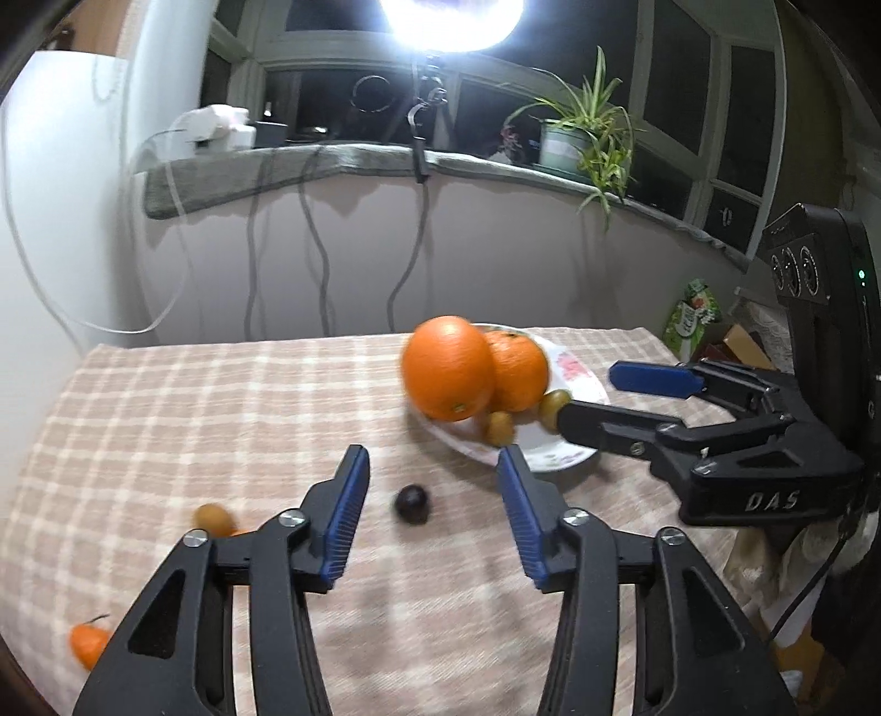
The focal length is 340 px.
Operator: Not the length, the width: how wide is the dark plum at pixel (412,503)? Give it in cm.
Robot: ~2.2cm
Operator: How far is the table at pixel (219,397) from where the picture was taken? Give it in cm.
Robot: ~25.2cm
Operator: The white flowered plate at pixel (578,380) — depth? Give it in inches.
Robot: ~11.7in
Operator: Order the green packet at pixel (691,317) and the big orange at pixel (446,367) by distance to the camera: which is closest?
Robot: the big orange
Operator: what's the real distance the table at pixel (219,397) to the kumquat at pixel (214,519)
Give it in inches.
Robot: ~5.2in
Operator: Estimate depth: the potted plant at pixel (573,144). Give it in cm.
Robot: ~48.7cm
